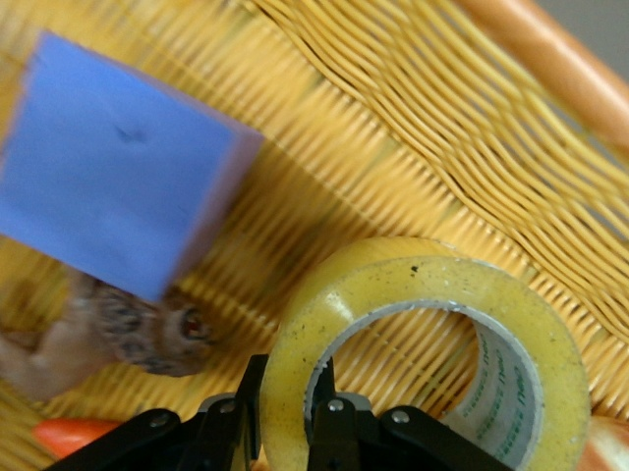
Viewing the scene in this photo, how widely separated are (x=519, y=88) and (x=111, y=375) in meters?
0.21

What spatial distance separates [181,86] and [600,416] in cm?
24.4

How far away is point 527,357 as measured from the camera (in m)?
0.13

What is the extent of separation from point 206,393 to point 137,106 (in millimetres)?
138

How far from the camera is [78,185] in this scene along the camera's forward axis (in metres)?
0.11

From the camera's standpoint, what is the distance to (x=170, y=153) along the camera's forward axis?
11.2 centimetres

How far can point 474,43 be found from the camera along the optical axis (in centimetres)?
10.9

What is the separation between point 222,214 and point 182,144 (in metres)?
0.05

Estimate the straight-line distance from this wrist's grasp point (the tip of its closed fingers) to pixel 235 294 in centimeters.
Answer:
4.5

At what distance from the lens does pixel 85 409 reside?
0.19 m

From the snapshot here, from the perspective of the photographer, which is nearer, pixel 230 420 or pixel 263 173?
pixel 230 420

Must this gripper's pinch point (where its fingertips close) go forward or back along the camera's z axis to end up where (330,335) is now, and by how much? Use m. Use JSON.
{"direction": "back", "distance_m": 0.038}

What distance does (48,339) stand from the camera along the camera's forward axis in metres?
0.16

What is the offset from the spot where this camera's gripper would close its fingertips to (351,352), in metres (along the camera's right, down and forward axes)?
(0.027, -0.005, 0.017)

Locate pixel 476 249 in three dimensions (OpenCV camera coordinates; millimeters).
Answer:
(72, 6, 172)

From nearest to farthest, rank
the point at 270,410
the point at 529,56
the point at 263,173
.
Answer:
the point at 529,56 < the point at 270,410 < the point at 263,173

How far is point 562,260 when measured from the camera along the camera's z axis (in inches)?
6.21

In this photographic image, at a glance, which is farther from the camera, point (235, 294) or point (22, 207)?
point (235, 294)

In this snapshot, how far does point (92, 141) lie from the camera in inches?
4.34

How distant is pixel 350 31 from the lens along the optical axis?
0.13 meters

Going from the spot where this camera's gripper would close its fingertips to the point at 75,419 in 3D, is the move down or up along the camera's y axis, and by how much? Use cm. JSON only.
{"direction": "down", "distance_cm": 2.9}

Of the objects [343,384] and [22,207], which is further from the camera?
[343,384]

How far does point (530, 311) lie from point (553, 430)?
0.147ft

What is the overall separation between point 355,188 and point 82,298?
0.12m

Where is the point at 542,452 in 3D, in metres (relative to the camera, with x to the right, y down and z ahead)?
(0.079, 0.076, 0.132)

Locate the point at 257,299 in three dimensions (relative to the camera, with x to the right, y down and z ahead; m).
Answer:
(-0.028, 0.029, 0.178)

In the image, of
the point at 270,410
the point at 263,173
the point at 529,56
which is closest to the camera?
the point at 529,56
